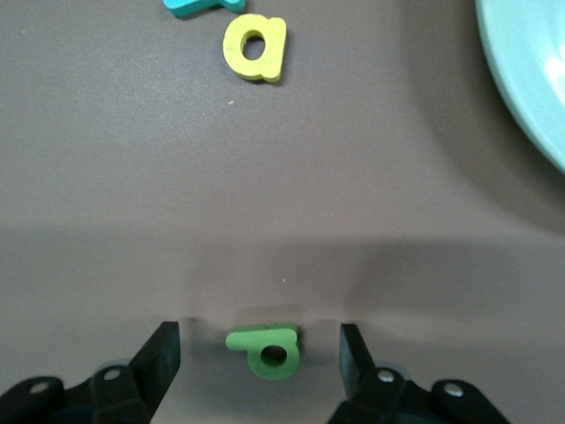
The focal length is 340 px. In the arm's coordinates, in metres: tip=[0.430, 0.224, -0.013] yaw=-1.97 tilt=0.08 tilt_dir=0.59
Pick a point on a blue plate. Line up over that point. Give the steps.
Blue plate: pixel (523, 31)
Going straight down, the gripper lands at: (262, 337)
Error right in the image: about 0.102 m
Error up in the image: about 0.128 m
Image right, in the arm's axes = (cos(yaw), sin(yaw)) = (cos(-1.97), sin(-1.97)) = (-0.389, -0.921)
Image up, in the arm's axes = (-sin(yaw), cos(yaw)) = (0.921, -0.389)
Move = error right * image right + error up * image up = 0.102 * (-0.389, -0.921) + 0.128 * (0.921, -0.389) = (0.078, -0.144) m
Goal = tip + move = (0.430, 0.224) + (0.078, -0.144) = (0.508, 0.080) m
Distance to move = sqrt(0.078^2 + (-0.144)^2) = 0.164 m
Lined up to begin with (within 0.02 m)? 0.164 >= 0.02, so no
